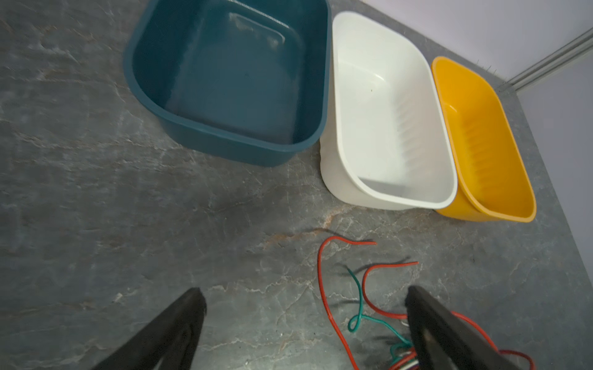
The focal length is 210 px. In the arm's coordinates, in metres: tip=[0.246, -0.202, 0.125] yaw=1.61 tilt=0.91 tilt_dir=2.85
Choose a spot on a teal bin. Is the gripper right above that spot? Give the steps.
Teal bin: pixel (227, 63)
Going straight down, the gripper lands at: (249, 287)
Offset right in the picture ~ -0.048 m
Offset up in the picture ~ 0.232 m
Picture right, in the arm's axes = (cos(yaw), sin(yaw)) = (cos(1.61), sin(1.61)) = (-0.039, 0.999)
Picture up, in the arm's axes = (-sin(yaw), cos(yaw)) = (-0.999, -0.039)
Move = offset right * picture right + offset up * picture up = -0.048 * (-0.039, 0.999) + 0.232 * (-0.999, -0.039) = (-0.230, -0.057) m
Goal = tip + move = (0.246, -0.202) + (-0.230, -0.057) = (0.016, -0.259) m
Distance to move = sqrt((-0.230)**2 + (-0.057)**2) = 0.237 m
Lined up (within 0.02 m)? 0.237 >= 0.02, so no
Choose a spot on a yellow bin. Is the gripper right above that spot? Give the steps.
Yellow bin: pixel (495, 191)
Going straight down, the gripper lands at: (249, 287)
Offset right in the picture ~ 0.380 m
Offset up in the picture ~ 0.122 m
Picture right, in the arm's axes = (cos(yaw), sin(yaw)) = (cos(1.61), sin(1.61)) = (-0.039, 0.999)
Picture up, in the arm's axes = (-sin(yaw), cos(yaw)) = (-0.999, -0.039)
Move = offset right * picture right + offset up * picture up = 0.380 * (-0.039, 0.999) + 0.122 * (-0.999, -0.039) = (-0.137, 0.375) m
Goal = tip + move = (0.246, -0.202) + (-0.137, 0.375) = (0.109, 0.173) m
Distance to move = sqrt((-0.137)**2 + 0.375**2) = 0.399 m
Lined up (within 0.02 m)? 0.399 >= 0.02, so no
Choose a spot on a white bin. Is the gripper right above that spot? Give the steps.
White bin: pixel (388, 165)
Going straight down, the gripper lands at: (249, 287)
Offset right in the picture ~ 0.184 m
Offset up in the picture ~ 0.145 m
Picture right, in the arm's axes = (cos(yaw), sin(yaw)) = (cos(1.61), sin(1.61)) = (-0.039, 0.999)
Picture up, in the arm's axes = (-sin(yaw), cos(yaw)) = (-0.999, -0.039)
Move = offset right * picture right + offset up * picture up = 0.184 * (-0.039, 0.999) + 0.145 * (-0.999, -0.039) = (-0.152, 0.178) m
Goal = tip + move = (0.246, -0.202) + (-0.152, 0.178) = (0.094, -0.024) m
Distance to move = sqrt((-0.152)**2 + 0.178**2) = 0.234 m
Lined up (within 0.02 m)? 0.234 >= 0.02, so no
